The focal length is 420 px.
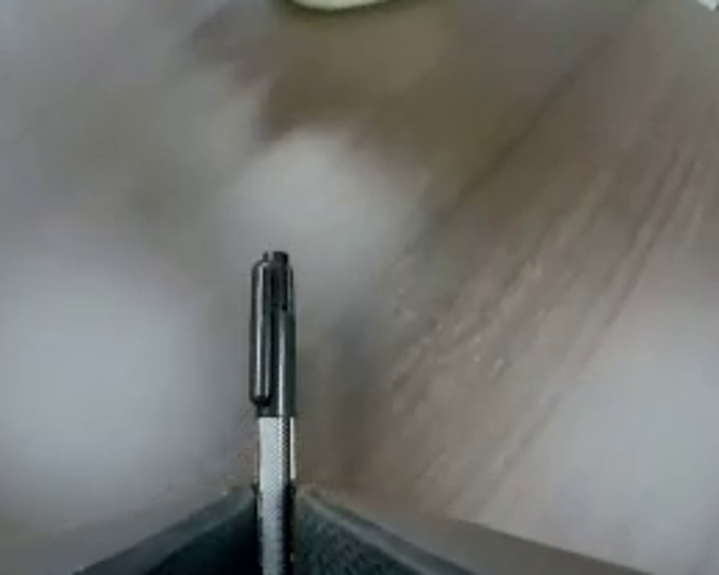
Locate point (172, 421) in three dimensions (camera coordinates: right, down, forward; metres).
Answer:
(-0.065, 0.048, 0.133)

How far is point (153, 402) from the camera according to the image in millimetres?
136

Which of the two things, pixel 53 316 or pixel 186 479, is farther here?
pixel 53 316

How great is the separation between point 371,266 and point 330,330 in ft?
0.095

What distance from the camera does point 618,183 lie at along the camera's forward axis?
17.2 cm

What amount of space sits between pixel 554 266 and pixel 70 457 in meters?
0.197

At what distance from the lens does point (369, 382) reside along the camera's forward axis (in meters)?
0.140

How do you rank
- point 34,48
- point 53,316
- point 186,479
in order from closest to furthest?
point 186,479, point 53,316, point 34,48

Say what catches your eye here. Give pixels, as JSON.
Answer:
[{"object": "black pen", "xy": [275, 424]}]

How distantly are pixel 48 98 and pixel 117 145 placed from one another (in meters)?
0.091

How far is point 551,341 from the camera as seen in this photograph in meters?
0.145

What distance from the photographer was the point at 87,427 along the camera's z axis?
13.1 cm

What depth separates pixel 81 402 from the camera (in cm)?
13.5

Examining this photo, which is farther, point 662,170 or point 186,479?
point 662,170

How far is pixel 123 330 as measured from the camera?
147mm

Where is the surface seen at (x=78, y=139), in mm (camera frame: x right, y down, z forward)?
(-153, -84, 191)

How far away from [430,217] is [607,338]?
80 millimetres

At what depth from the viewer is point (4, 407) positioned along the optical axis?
13.3 centimetres
